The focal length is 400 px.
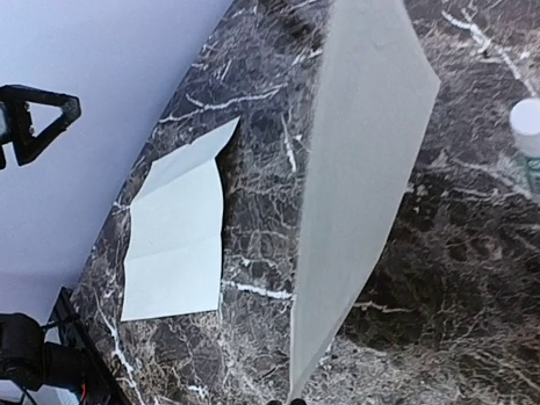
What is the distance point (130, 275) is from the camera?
0.51m

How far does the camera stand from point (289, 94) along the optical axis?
17.89 inches

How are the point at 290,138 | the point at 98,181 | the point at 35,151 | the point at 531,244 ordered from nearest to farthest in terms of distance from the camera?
the point at 531,244
the point at 35,151
the point at 290,138
the point at 98,181

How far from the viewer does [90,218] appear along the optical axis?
2.195 feet

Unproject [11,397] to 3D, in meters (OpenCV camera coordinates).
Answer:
(-0.525, 0.385, 0.617)

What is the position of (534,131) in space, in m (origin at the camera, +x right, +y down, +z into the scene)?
(0.132, -0.037, 0.167)

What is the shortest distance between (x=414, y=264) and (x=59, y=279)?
0.62 m

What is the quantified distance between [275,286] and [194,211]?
0.16 meters

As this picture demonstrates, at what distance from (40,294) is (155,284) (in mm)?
332

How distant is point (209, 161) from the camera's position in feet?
1.48

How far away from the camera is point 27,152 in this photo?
0.898 feet

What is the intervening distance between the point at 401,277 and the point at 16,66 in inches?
24.74

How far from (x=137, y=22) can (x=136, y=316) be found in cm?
50.6

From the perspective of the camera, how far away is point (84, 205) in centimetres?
65.9

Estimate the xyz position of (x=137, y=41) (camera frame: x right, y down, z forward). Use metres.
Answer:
(-0.241, -0.292, 0.656)

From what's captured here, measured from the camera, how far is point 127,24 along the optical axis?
0.63 meters

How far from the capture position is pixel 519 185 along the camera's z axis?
0.24 metres

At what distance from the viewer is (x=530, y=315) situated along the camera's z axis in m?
0.20

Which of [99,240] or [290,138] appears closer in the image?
[290,138]

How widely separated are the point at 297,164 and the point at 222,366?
20.9 cm

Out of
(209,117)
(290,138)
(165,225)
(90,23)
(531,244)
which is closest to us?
(531,244)

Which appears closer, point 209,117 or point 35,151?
point 35,151

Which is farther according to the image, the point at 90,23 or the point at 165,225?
the point at 90,23
